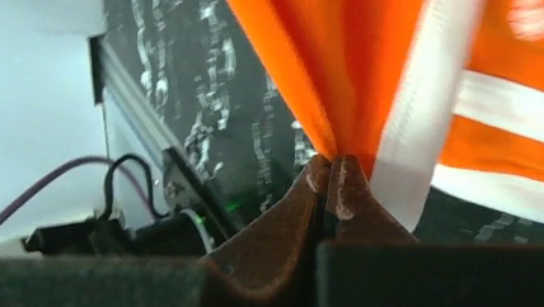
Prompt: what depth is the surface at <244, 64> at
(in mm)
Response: 367 mm

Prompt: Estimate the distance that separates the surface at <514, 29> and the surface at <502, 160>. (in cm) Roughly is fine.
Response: 5 cm

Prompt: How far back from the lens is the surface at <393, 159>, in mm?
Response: 152 mm

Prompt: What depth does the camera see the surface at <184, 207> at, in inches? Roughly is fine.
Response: 21 in

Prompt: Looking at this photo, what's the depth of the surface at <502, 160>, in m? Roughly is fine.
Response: 0.20 m

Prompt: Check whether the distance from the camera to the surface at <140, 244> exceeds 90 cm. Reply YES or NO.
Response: NO

